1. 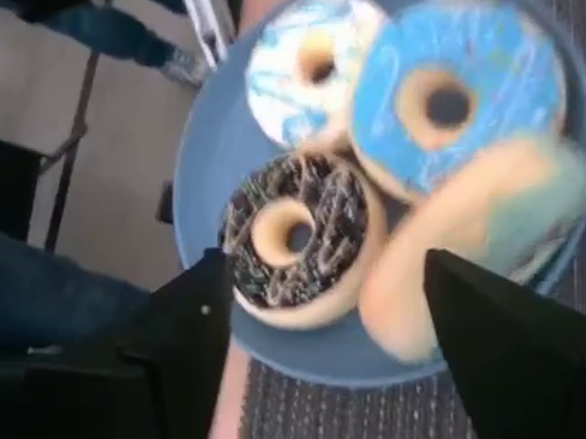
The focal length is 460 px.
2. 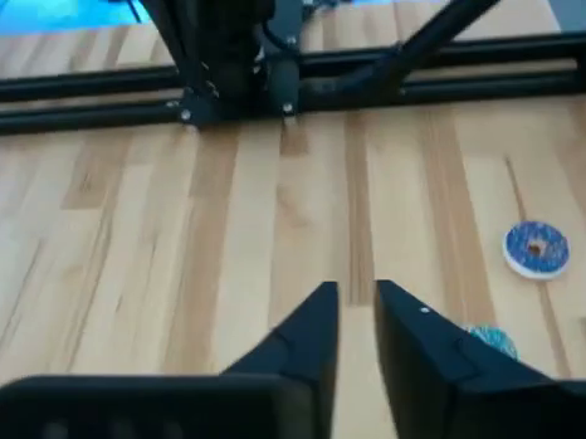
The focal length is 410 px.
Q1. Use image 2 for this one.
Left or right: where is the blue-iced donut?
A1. right

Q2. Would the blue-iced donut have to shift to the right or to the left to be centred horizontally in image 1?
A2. left

